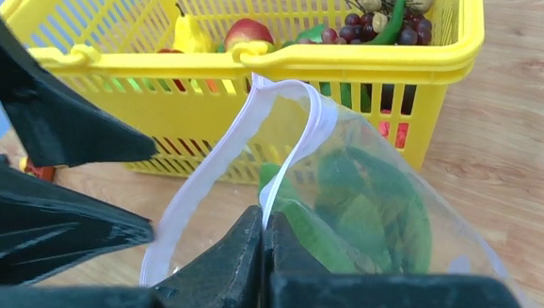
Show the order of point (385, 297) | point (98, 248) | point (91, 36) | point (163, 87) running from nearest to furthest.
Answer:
point (385, 297) < point (98, 248) < point (163, 87) < point (91, 36)

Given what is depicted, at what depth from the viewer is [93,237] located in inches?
7.73

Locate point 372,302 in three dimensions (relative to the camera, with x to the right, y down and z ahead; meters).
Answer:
(0.008, 0.012, 0.032)

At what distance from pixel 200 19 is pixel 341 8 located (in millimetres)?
224

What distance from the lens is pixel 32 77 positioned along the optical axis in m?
0.218

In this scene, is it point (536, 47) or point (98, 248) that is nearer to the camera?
point (98, 248)

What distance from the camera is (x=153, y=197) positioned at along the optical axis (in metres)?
0.537

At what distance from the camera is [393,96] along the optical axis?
11.61 inches

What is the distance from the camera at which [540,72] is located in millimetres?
514

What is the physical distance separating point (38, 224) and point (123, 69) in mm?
174

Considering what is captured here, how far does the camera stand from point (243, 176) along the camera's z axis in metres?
0.503

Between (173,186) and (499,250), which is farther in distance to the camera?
(173,186)

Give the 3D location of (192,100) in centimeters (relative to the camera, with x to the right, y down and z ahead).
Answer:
(-6.9, -4.7, 35.8)

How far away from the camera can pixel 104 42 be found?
524mm

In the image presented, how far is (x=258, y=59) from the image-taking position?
0.273 m

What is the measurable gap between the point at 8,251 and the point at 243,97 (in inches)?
7.93

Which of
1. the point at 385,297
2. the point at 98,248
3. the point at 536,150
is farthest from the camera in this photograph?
the point at 536,150

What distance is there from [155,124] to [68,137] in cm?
17.3

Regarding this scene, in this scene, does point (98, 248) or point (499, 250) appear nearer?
point (98, 248)

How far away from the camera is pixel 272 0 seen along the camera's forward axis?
1.916 ft

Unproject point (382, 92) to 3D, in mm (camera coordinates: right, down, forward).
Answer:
(81, -44, 294)

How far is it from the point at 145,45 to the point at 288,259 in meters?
0.565

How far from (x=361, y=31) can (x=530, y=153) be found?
9.49 inches
